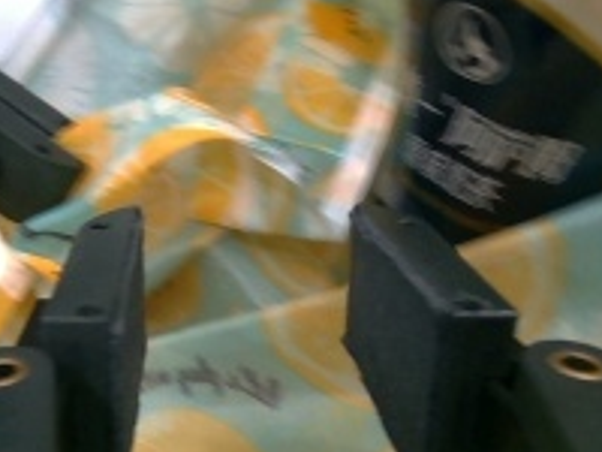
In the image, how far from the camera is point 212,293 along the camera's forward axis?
156mm

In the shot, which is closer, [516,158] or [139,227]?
[139,227]

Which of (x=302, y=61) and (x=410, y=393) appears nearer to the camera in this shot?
(x=410, y=393)

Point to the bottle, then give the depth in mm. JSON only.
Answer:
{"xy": [531, 34], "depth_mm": 98}

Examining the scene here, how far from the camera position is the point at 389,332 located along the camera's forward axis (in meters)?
0.086

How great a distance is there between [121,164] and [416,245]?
7.9 cm

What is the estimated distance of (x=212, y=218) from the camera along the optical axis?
15.2cm

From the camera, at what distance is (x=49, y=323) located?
6.8 centimetres

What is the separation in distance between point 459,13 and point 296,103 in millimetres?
72

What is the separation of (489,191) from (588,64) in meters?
0.029

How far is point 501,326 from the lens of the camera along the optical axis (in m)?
0.074

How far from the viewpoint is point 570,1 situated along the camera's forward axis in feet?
0.302

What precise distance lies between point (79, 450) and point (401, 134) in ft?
0.290

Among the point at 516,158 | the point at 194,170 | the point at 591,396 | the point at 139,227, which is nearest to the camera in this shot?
the point at 591,396

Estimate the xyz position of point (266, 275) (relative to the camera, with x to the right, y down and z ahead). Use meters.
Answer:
(-0.009, 0.012, 0.157)

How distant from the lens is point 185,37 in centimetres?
16.9

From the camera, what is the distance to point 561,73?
0.101 meters

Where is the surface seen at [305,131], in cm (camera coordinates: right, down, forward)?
(0.1, -2.4, 16.8)
